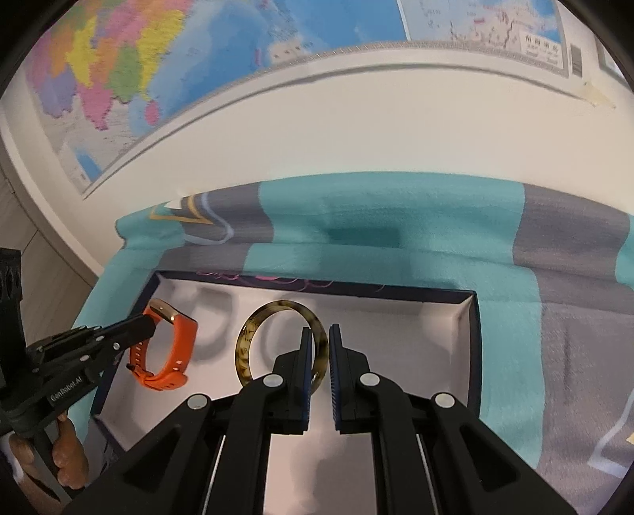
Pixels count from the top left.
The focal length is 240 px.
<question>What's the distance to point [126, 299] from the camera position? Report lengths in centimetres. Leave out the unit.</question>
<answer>27.2</answer>
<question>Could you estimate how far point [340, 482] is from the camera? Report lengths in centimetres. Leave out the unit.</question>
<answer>10.1</answer>
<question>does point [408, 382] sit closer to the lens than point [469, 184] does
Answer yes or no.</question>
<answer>yes</answer>
